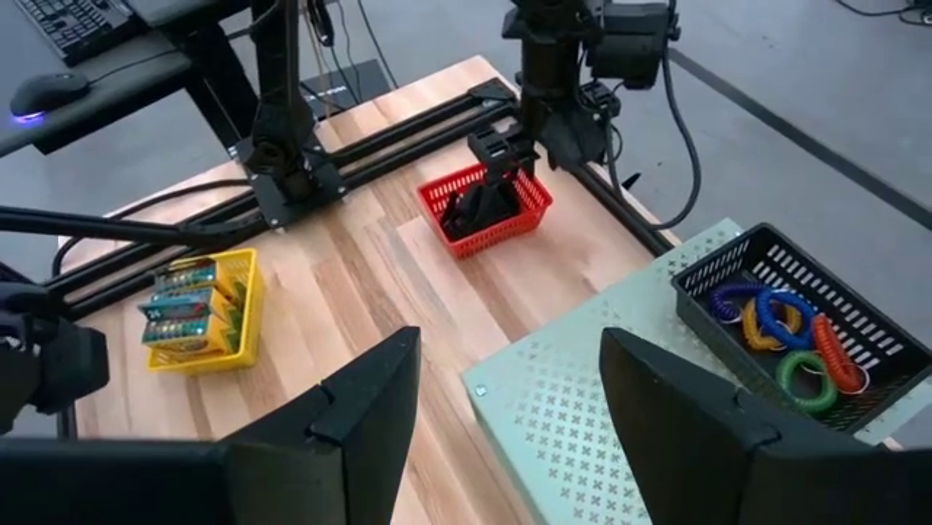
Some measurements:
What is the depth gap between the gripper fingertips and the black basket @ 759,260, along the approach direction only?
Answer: ~305 millimeters
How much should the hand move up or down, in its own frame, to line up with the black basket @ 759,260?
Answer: Down 90 millimeters
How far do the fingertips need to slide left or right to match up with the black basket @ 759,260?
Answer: Right 254 millimeters
